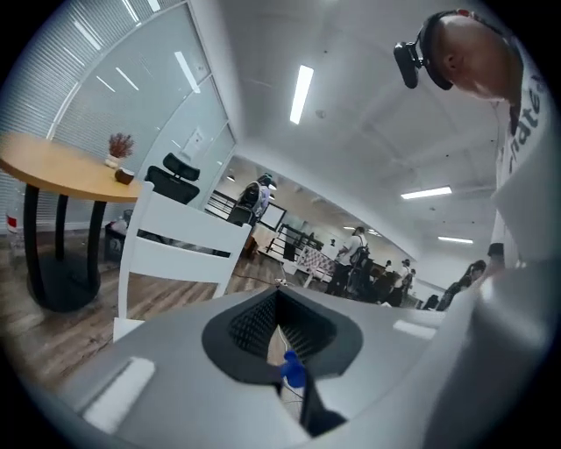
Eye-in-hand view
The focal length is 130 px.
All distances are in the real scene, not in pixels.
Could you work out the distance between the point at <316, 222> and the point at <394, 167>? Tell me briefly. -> approx 10.3 feet
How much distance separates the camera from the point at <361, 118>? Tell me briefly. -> About 6.9 feet.
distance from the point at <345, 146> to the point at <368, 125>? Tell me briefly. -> Best guess: 2.9 feet.
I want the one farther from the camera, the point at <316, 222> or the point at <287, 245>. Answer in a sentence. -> That's the point at <316, 222>.
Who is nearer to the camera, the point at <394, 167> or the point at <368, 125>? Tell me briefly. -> The point at <368, 125>, by the look of it.
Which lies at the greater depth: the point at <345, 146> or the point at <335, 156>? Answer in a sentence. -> The point at <335, 156> is deeper.
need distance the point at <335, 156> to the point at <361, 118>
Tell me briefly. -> Around 4.7 feet, point to point.
